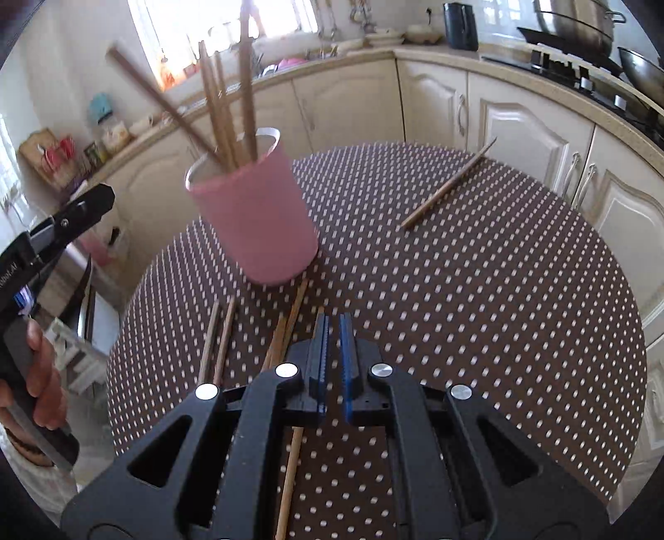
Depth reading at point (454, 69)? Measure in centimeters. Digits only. 55.1
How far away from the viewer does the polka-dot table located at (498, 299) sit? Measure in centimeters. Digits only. 17.3
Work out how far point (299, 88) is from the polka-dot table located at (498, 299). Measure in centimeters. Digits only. 93.0
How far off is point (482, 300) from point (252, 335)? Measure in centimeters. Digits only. 19.0
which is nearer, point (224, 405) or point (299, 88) point (224, 405)
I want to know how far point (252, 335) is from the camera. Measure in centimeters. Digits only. 20.0
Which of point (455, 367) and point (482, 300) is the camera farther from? point (482, 300)
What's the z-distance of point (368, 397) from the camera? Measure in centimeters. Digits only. 7.1
